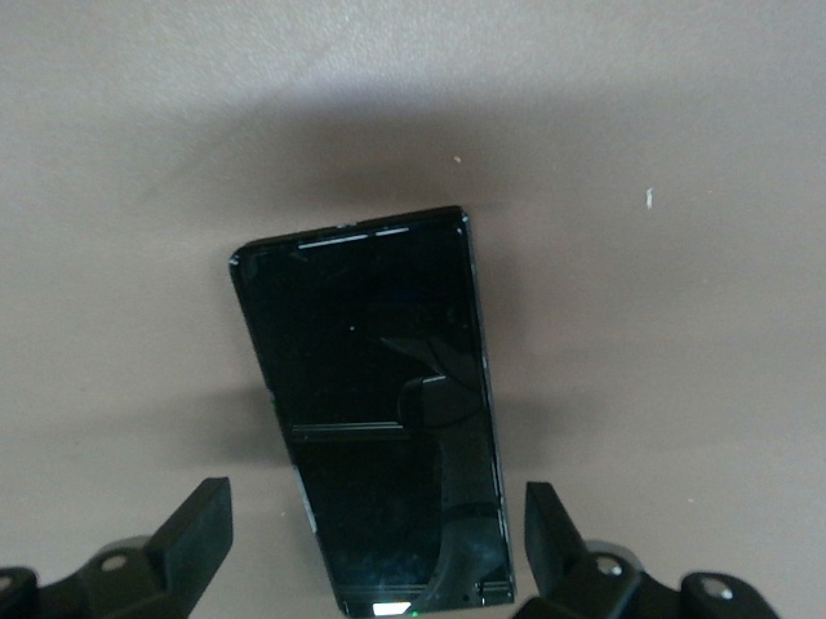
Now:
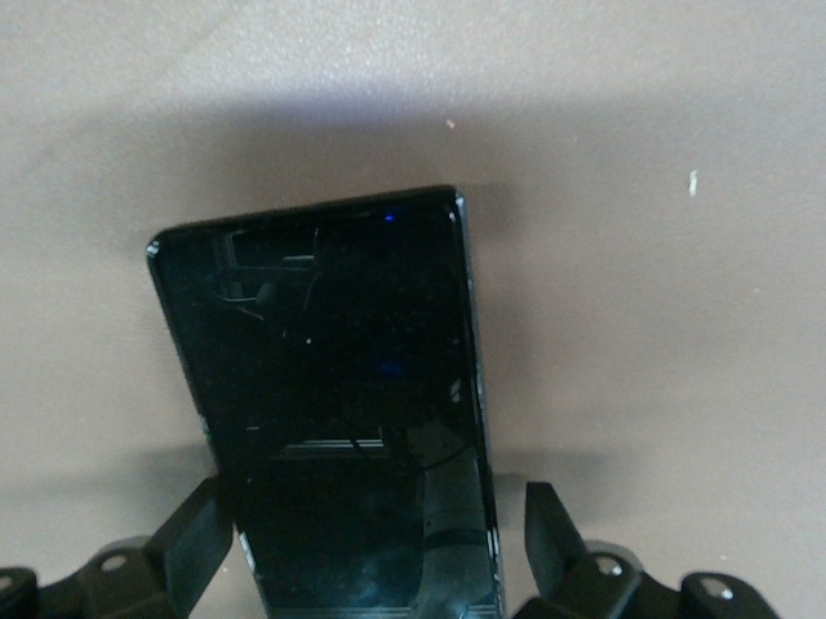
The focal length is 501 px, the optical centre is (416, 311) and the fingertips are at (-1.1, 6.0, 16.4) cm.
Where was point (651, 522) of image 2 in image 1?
[617, 465]
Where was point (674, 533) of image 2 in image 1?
[643, 476]
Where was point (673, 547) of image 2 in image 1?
[643, 488]
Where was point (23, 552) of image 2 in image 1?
[93, 486]
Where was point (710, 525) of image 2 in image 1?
[675, 470]
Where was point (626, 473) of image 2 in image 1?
[595, 417]
